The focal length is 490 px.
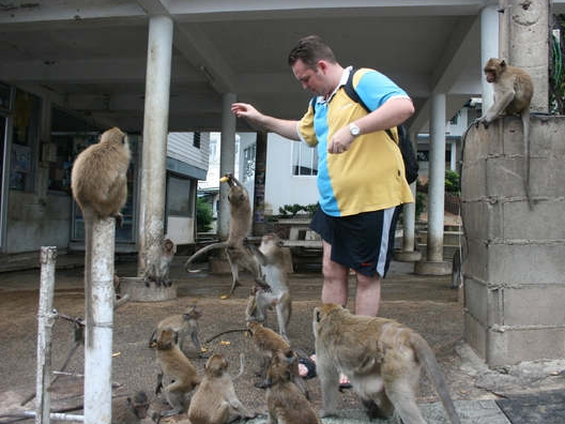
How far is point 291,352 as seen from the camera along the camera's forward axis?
289 centimetres

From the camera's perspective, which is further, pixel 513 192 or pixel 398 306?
pixel 398 306

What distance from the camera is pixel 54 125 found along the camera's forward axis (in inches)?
479

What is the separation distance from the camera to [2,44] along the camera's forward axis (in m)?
9.28

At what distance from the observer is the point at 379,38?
29.0 ft

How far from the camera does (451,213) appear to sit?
83.4 feet

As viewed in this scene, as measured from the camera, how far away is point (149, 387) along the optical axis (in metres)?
3.32

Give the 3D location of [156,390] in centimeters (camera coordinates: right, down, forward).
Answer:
(-80, 113, 313)

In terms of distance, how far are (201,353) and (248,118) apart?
188 cm

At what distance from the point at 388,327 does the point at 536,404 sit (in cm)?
113

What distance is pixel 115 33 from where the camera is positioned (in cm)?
870

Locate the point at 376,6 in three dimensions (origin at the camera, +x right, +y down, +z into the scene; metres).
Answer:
(1.33, -2.90, 7.01)

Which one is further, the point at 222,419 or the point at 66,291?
the point at 66,291

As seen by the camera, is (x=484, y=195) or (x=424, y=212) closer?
(x=484, y=195)

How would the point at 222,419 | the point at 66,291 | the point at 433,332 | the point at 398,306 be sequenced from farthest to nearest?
the point at 66,291
the point at 398,306
the point at 433,332
the point at 222,419

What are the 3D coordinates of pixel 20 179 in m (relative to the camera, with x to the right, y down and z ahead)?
(-5.63, -0.70, 10.57)

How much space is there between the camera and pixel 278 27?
8414 millimetres

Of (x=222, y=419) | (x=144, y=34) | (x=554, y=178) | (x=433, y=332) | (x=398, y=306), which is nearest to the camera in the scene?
(x=222, y=419)

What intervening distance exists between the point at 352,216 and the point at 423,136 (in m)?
29.7

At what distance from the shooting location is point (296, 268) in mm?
11700

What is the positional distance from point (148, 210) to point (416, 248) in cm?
1173

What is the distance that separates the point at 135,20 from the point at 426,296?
5.90m

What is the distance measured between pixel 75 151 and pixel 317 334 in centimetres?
1181
